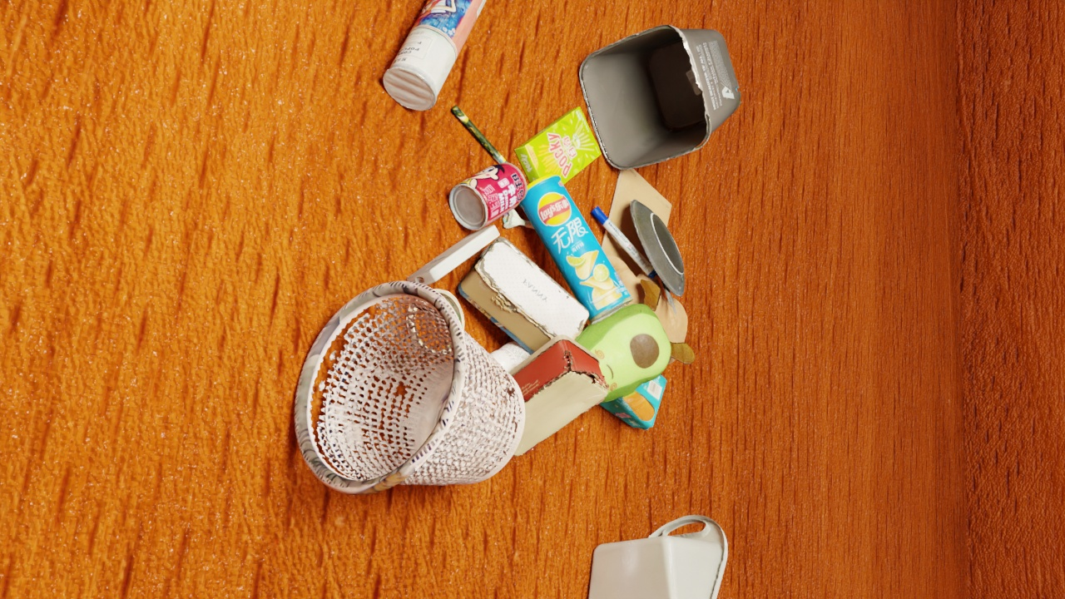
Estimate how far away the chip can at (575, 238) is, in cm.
107.3
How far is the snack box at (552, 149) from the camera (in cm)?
117.3
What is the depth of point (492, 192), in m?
0.998
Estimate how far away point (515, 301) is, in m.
0.992
